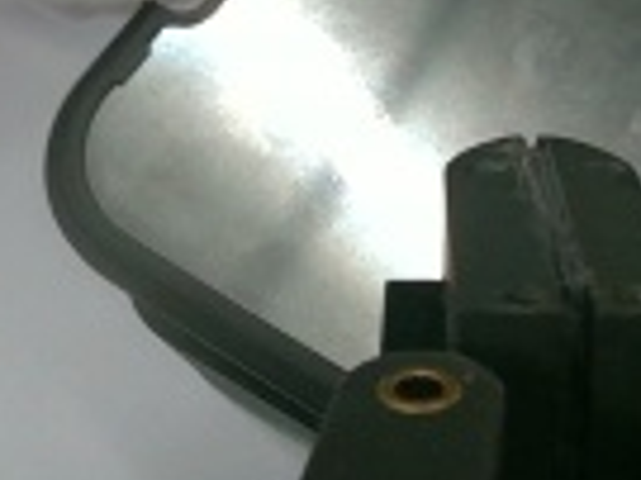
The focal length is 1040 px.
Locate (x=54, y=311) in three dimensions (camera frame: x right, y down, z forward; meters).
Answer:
(-0.062, 0.017, 0.258)

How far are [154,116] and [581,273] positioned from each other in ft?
0.26

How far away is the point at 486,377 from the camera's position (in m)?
0.07

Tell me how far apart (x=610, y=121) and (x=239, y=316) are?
53mm

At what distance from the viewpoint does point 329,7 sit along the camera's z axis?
14.8 cm

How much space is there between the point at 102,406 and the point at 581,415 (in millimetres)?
174

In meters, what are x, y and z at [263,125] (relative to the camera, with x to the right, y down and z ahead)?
(-0.007, -0.016, 0.144)

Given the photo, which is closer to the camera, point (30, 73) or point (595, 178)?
point (595, 178)

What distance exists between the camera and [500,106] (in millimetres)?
126

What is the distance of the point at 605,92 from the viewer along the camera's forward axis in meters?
0.12

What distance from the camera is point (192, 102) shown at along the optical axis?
147 mm

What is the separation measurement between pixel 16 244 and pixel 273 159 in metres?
0.15

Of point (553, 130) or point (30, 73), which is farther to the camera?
point (30, 73)

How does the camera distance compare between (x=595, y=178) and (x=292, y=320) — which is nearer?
(x=595, y=178)

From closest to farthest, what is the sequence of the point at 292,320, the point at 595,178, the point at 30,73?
the point at 595,178
the point at 292,320
the point at 30,73

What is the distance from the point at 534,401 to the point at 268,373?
0.05m

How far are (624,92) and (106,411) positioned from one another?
15.5 cm

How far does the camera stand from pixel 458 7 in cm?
14.4

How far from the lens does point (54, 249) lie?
10.53 inches

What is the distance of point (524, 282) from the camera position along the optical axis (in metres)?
0.08

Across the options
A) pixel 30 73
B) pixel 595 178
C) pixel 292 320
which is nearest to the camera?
pixel 595 178

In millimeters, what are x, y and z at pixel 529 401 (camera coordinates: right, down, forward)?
(17, 13, 80)

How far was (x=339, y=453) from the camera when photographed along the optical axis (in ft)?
0.22
